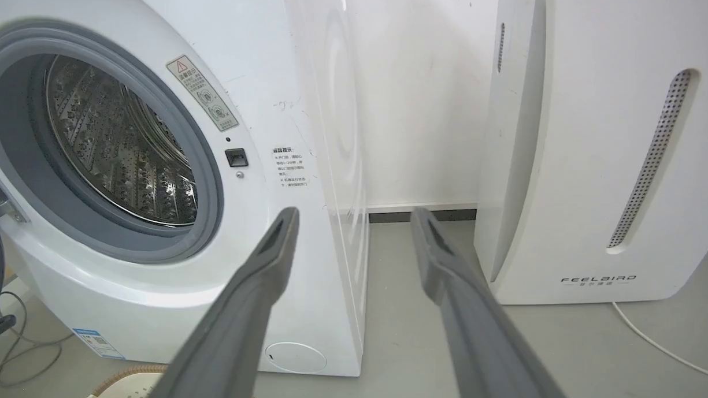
depth of point <638, 162> relative to the large white washing machine at pixel <270, 103>, how much more
[A] 15 cm
[B] 2 cm
[C] 4 cm
[D] 8 cm
Answer:
[A]
Would you say point <178, 323> or point <273, 103> is farther from the camera?
[A] point <178, 323>
[B] point <273, 103>
Answer:
[A]
Say which is more distant from the camera: point <614, 146> or point <482, 231>.
[A] point <614, 146>
[B] point <482, 231>
Answer:
[B]
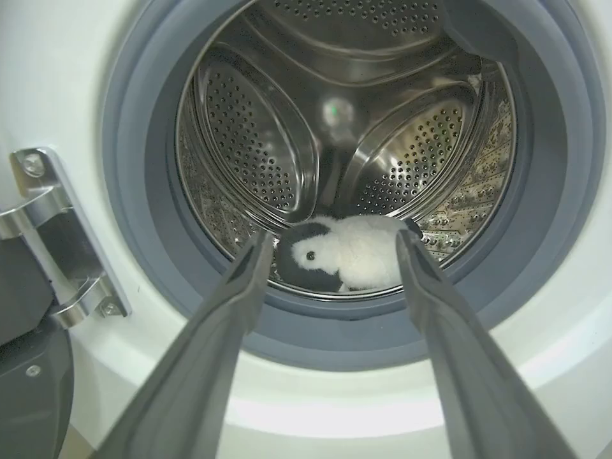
depth of point <289, 87> relative to the grey gasket at pixel <147, 264>, how much more
[A] 29 cm
[B] 17 cm
Answer:
[A]
Would you say the steel drum at pixel <254, 127> or point <461, 17> is farther from the camera?
[A] the steel drum at pixel <254, 127>
[B] point <461, 17>
Answer:
[A]
Say which is more distant from the camera: point <176, 243> or point <349, 406>.
[A] point <176, 243>
[B] point <349, 406>
Answer:
[B]
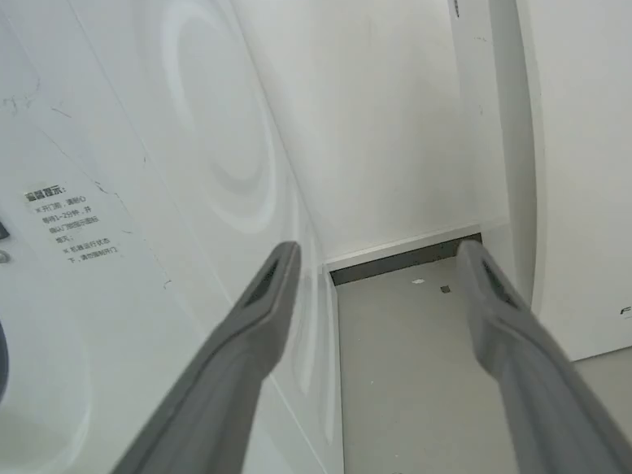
depth of the washing machine at pixel <178, 145> relative to point <74, 166>, how much more
[A] 10 cm
[B] 6 cm
[C] 3 cm
[D] 2 cm
Answer:
[A]
Would you say point <192, 113> or point <409, 471> is farther from the camera?
[A] point <409, 471>
[B] point <192, 113>
Answer:
[A]
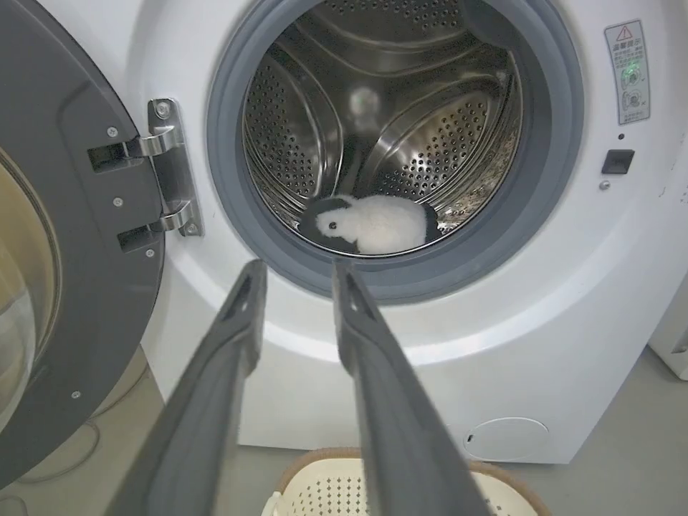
depth of the plush toy at pixel <372, 223> relative to point <236, 208>, how much more
[A] 79 cm
[B] 19 cm
[C] 39 cm
[D] 160 cm
Answer:
[B]
Would you say point <543, 373> or point <529, 120> is farther from the camera?
[A] point <529, 120>
[B] point <543, 373>
Answer:
[B]
